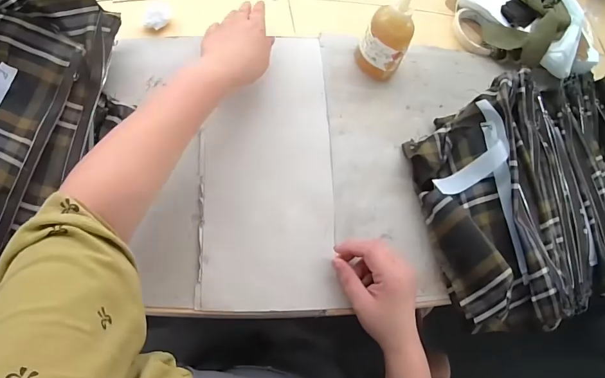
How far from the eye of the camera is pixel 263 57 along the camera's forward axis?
431 millimetres

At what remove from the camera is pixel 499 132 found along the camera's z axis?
48.3cm

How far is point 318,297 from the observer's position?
428mm

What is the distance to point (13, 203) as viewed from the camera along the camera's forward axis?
335 millimetres

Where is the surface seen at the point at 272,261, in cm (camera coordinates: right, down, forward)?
(-3.1, 7.8, 42.7)

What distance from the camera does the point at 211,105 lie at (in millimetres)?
378

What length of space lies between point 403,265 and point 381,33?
0.282 meters

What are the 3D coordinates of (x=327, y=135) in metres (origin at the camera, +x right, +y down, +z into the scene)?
(0.032, -0.067, 0.501)

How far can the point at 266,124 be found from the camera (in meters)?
0.489

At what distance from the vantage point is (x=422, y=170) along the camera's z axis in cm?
48.2

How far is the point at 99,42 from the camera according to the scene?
0.426 meters

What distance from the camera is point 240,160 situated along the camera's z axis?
46.8cm

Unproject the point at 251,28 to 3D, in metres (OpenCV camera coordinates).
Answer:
(-0.051, -0.186, 0.433)

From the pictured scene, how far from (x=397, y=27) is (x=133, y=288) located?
0.426 meters
